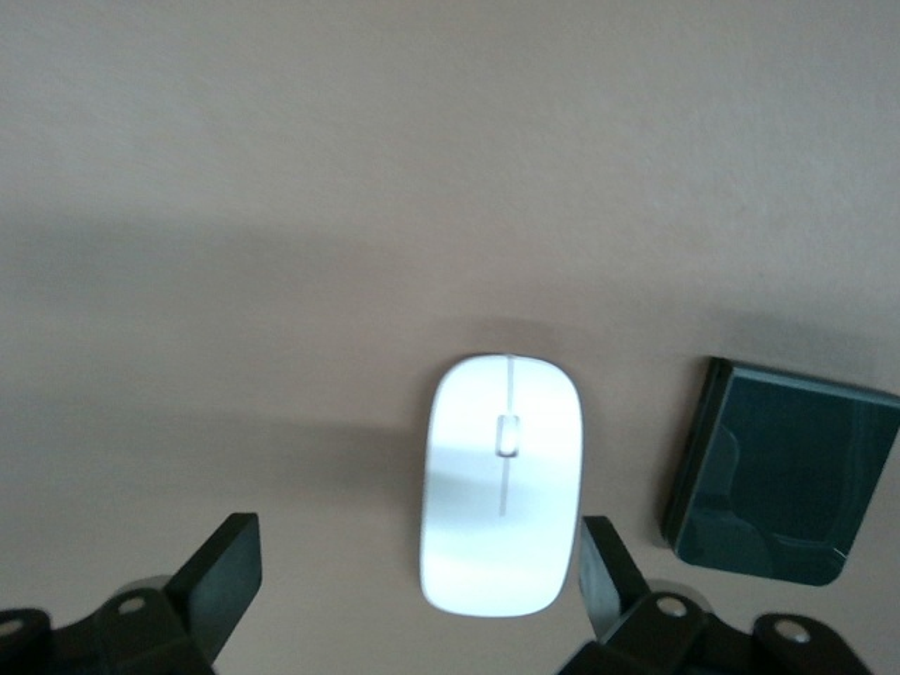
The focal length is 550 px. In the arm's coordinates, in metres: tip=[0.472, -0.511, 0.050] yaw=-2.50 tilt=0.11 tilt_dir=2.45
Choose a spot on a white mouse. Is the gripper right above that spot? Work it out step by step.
White mouse: at (501, 487)
Spot straight below the gripper: (423, 497)
Error right in the picture ≈ 0.029 m
Error up in the picture ≈ 0.005 m
Picture right, in the arm's axes = (cos(yaw), sin(yaw)) = (cos(-2.50), sin(-2.50)) = (-0.801, -0.598)
Picture up, in the arm's axes = (-sin(yaw), cos(yaw)) = (0.598, -0.801)
Move = error right × picture right + error up × picture up = 0.029 × (-0.801, -0.598) + 0.005 × (0.598, -0.801) = (-0.020, -0.021) m
New position = tip + move = (0.472, -0.511) + (-0.020, -0.021) = (0.452, -0.532) m
Distance to move = √((-0.020)² + (-0.021)²) = 0.029 m
Lined up (within 0.02 m)? 0.029 ≥ 0.02, so no
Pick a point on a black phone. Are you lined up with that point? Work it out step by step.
Black phone: at (781, 471)
Spot straight below the gripper: (423, 497)
Error right in the picture ≈ 0.139 m
Error up in the picture ≈ 0.001 m
Picture right, in the arm's axes = (cos(yaw), sin(yaw)) = (cos(-2.50), sin(-2.50)) = (-0.801, -0.598)
Picture up, in the arm's axes = (-sin(yaw), cos(yaw)) = (0.598, -0.801)
Move = error right × picture right + error up × picture up = 0.139 × (-0.801, -0.598) + 0.001 × (0.598, -0.801) = (-0.111, -0.084) m
New position = tip + move = (0.472, -0.511) + (-0.111, -0.084) = (0.361, -0.595) m
Distance to move = √((-0.111)² + (-0.084)²) = 0.139 m
Lined up (within 0.02 m)? 0.139 ≥ 0.02, so no
